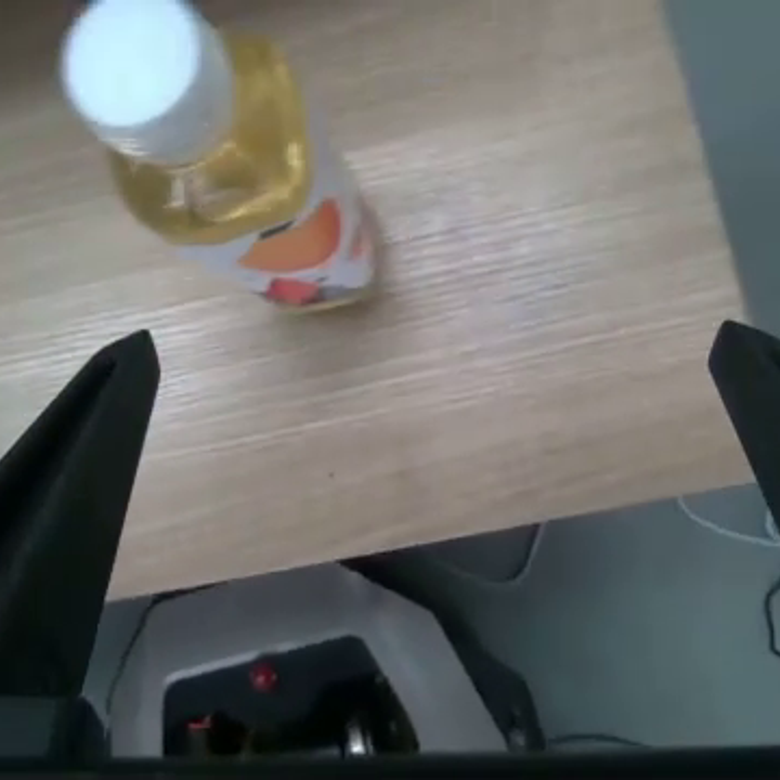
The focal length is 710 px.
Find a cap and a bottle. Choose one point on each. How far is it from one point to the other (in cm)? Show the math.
Cap: pixel (146, 66), depth ≈ 18.3 cm
Bottle: pixel (232, 176), depth ≈ 21.1 cm
Difference in the image plane ≈ 2.7 cm
Depth difference = 21.1 − 18.3 = 2.8 cm
Distance = √(difference in the image plane² + depth difference²) = √(2.7² + 2.8²) = 3.9 cm
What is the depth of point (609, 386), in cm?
33.6
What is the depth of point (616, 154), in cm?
34.4
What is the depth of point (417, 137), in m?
0.357
